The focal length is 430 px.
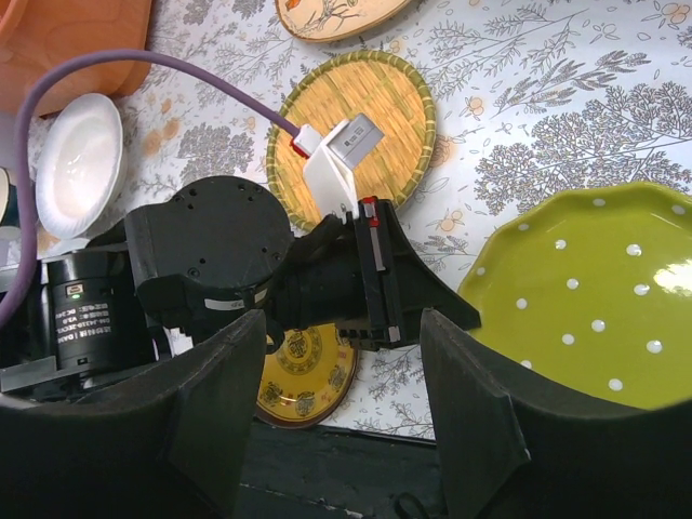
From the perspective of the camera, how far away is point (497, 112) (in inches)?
13.74

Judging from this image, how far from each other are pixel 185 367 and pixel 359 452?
315 mm

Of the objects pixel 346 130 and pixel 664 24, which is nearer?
pixel 346 130

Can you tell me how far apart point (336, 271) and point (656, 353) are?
207mm

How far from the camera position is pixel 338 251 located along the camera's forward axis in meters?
0.271

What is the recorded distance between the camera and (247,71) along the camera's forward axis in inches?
19.76

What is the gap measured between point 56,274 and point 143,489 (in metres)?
0.197

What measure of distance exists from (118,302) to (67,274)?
0.028 m

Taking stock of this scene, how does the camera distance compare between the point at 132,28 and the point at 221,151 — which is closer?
the point at 221,151

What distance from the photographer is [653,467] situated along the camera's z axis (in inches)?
1.62

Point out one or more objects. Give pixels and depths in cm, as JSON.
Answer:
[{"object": "plate", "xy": [596, 303], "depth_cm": 28.5}]

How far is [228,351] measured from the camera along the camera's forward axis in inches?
4.05

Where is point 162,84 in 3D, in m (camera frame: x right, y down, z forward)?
(-0.254, -0.248, 0.582)

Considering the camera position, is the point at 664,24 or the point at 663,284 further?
the point at 664,24

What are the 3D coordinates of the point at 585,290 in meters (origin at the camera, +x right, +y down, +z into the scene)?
(0.164, 0.018, 0.290)

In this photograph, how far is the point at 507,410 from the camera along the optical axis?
6.9 centimetres

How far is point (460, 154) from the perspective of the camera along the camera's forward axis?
0.360 metres

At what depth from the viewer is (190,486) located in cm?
7.9
